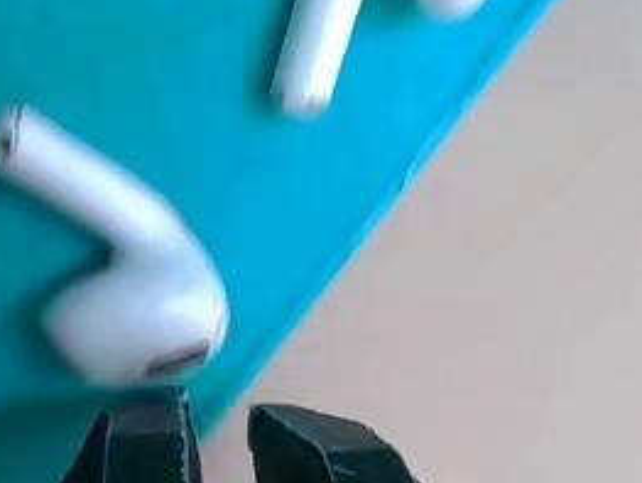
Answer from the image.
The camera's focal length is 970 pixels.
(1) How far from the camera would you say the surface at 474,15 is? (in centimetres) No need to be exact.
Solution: 11 cm
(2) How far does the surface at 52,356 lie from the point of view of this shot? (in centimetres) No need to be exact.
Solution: 9 cm
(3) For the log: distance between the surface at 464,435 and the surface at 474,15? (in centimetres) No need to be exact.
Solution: 5 cm
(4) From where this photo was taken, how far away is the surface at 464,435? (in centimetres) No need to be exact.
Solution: 13 cm
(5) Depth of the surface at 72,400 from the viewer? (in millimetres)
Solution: 94 mm
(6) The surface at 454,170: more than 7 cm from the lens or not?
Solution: yes
